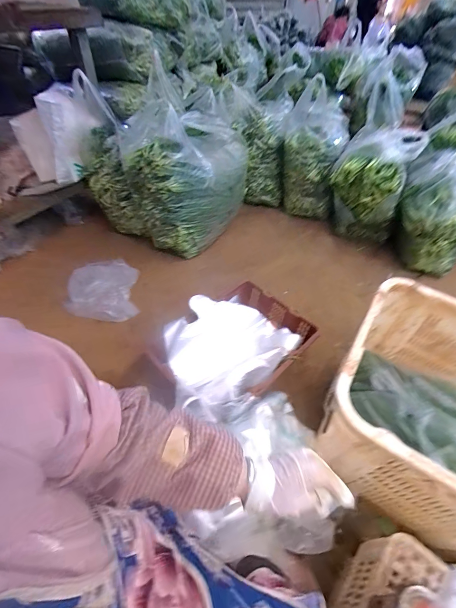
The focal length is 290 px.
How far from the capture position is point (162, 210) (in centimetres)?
115.7

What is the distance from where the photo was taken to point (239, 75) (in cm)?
174.6

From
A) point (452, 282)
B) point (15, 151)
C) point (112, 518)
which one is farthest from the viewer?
point (452, 282)

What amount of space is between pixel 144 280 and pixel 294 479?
1.030 m

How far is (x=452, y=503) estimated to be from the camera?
0.510m

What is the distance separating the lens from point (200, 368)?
0.865 metres

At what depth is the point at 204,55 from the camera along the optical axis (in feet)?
5.399

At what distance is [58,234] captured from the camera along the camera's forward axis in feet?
4.728

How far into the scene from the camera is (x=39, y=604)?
17.1cm

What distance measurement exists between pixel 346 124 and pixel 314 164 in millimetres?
356

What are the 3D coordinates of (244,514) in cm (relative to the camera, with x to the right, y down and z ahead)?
(3.2, 40.1, 55.8)

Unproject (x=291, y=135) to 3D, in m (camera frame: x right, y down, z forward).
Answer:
(0.288, -0.760, 1.324)

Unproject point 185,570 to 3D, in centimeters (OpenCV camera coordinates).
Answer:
(-4.9, 30.6, 33.7)

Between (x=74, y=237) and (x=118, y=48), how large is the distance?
807 millimetres

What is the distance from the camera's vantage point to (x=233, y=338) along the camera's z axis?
914 millimetres

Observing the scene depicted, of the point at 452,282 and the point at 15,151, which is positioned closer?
the point at 15,151

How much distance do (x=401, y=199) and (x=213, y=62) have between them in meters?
1.405

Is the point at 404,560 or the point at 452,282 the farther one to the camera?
the point at 452,282

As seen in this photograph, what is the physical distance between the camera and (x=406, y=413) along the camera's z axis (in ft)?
2.309

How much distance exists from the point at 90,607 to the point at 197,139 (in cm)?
139.7

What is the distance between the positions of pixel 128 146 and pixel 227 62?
1.284 metres

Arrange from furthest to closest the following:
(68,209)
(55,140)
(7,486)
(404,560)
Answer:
(68,209) > (55,140) > (404,560) > (7,486)
